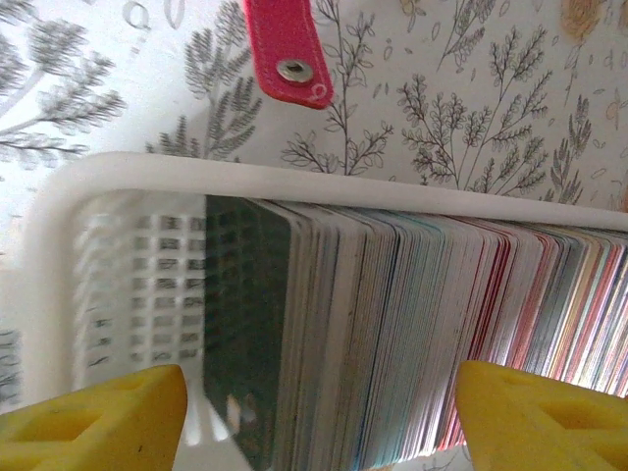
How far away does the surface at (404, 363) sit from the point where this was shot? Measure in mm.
117 mm.
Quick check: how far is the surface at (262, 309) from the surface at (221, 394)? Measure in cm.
5.4 cm.
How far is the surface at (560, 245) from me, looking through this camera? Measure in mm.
134 mm.
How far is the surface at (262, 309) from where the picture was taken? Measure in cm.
10.1 cm.
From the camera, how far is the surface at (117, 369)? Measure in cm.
13.7 cm.
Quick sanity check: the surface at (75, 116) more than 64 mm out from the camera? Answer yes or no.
Yes.
